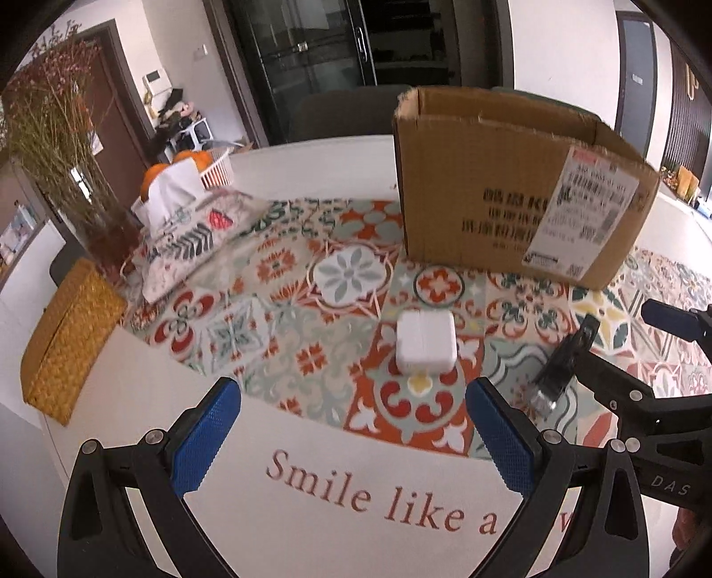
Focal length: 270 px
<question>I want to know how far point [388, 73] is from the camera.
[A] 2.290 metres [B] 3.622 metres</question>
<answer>[A]</answer>
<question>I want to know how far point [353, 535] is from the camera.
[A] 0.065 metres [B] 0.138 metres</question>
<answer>[B]</answer>
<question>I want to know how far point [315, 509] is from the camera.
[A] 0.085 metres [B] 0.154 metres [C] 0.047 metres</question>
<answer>[B]</answer>
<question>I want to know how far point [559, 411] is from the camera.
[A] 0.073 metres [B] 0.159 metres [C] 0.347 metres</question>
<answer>[B]</answer>
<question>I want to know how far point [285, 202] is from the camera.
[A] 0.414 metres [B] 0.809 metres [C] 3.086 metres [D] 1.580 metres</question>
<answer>[A]</answer>
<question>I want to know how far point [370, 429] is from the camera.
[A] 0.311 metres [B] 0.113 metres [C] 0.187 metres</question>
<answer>[C]</answer>
